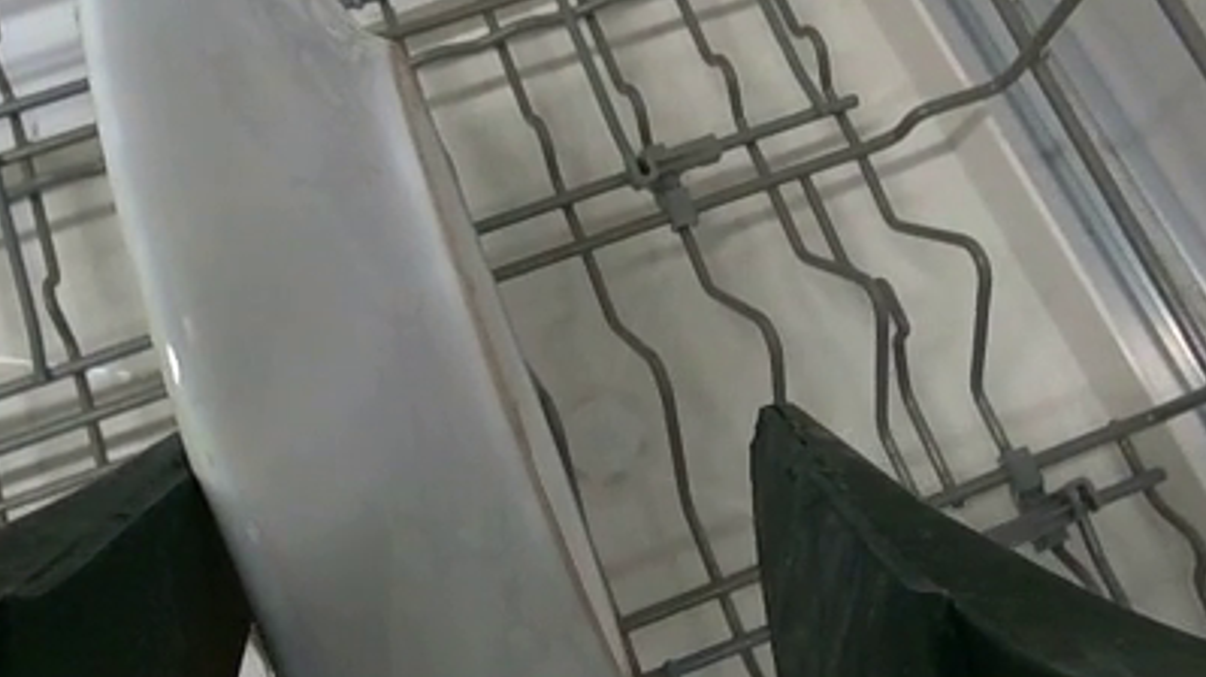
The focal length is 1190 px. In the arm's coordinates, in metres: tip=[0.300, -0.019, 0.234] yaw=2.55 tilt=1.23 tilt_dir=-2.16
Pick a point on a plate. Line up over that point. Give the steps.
Plate: at (364, 430)
Where the gripper would land: (508, 431)
Gap right in the picture ≈ -0.012 m
Gap up in the picture ≈ -0.009 m
Picture right, in the arm's axes = (cos(yaw), sin(yaw)) = (cos(2.55), sin(2.55)) = (-0.830, 0.558)
Picture up, in the arm's axes = (-sin(yaw), cos(yaw)) = (-0.558, -0.830)
Move = gap right × picture right + gap up × picture up = -0.012 × (-0.830, 0.558) + (-0.009) × (-0.558, -0.830) = (0.015, 0.001) m
Goal = tip + move = (0.300, -0.019) + (0.015, 0.001) = (0.315, -0.018) m
Length of the move = √(0.015² + 0.001²) = 0.015 m
Lined up before moving (within 0.02 m)? 0.015 < 0.02, so yes
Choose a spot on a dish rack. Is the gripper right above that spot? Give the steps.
Dish rack: at (835, 104)
Where the gripper would land: (508, 431)
Gap right in the picture ≈ 0.084 m
Gap up in the picture ≈ 0.139 m
Picture right, in the arm's axes = (cos(yaw), sin(yaw)) = (cos(2.55), sin(2.55)) = (-0.830, 0.558)
Picture up, in the arm's axes = (-sin(yaw), cos(yaw)) = (-0.558, -0.830)
Move = gap right × picture right + gap up × picture up = 0.084 × (-0.830, 0.558) + 0.139 × (-0.558, -0.830) = (-0.147, -0.068) m
Goal = tip + move = (0.300, -0.019) + (-0.147, -0.068) = (0.153, -0.087) m
Length of the move = √((-0.147)² + (-0.068)²) = 0.162 m
Lined up (within 0.02 m)? 0.162 ≥ 0.02, so no
